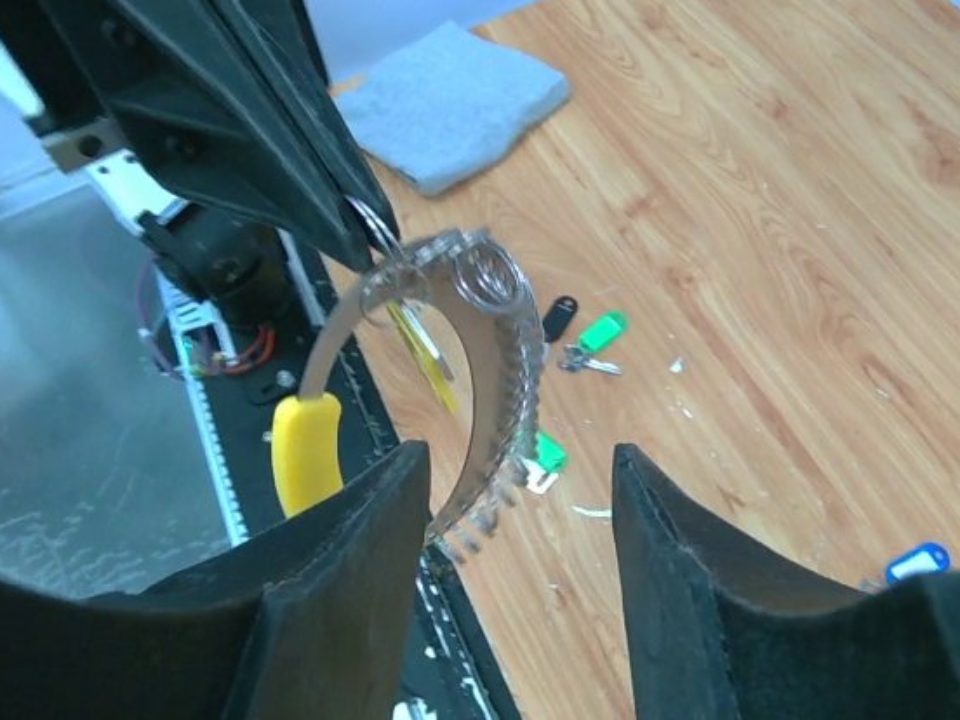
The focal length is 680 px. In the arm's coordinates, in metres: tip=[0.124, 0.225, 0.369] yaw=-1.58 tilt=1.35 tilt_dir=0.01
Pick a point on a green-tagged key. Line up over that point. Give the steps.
Green-tagged key: pixel (613, 324)
Where the gripper would land: (579, 642)
Error right in the image ~ 0.034 m
Error up in the image ~ 0.250 m
Image right, in the arm's axes = (cos(yaw), sin(yaw)) = (cos(-1.58), sin(-1.58)) = (-0.009, -1.000)
Image up, in the arm's axes = (-sin(yaw), cos(yaw)) = (1.000, -0.009)
Move = error right * image right + error up * image up = 0.034 * (-0.009, -1.000) + 0.250 * (1.000, -0.009) = (0.250, -0.036) m
Target = tip + move = (0.124, 0.225) + (0.250, -0.036) = (0.374, 0.189) m
Distance to move = sqrt(0.250**2 + (-0.036)**2) = 0.253 m
Lined up before the move (within 0.02 m)? 0.253 >= 0.02, so no
